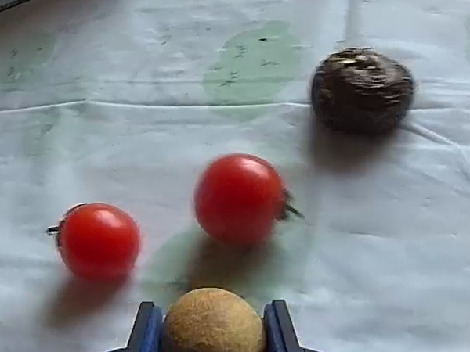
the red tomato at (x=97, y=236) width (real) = 3 cm
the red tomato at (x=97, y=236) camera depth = 15 cm
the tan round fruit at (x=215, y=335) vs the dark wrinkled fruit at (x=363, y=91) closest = The tan round fruit
